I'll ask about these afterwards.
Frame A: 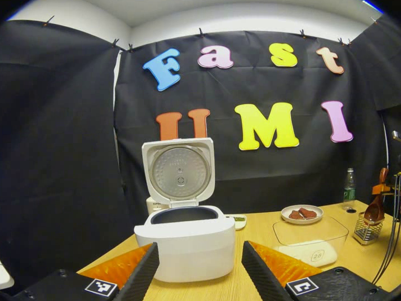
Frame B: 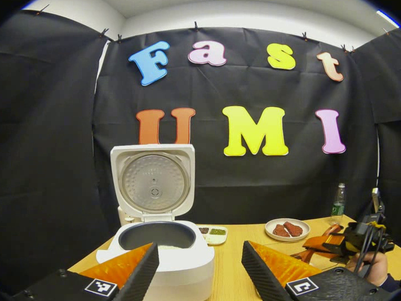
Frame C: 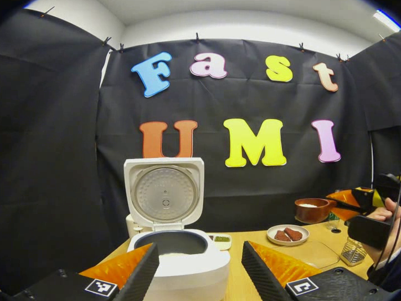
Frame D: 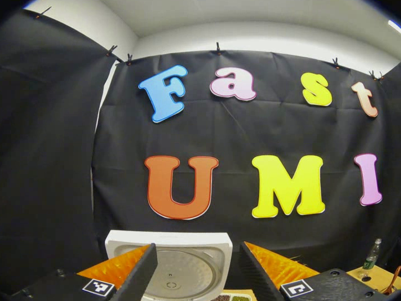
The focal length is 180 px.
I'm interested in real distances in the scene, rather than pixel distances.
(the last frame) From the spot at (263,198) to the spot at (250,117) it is 0.411 m.
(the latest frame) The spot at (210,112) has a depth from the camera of 0.818 m.
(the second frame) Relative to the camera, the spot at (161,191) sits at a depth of 0.511 m.
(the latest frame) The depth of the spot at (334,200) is 0.609 m.
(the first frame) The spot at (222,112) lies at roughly 1.015 m from the camera.
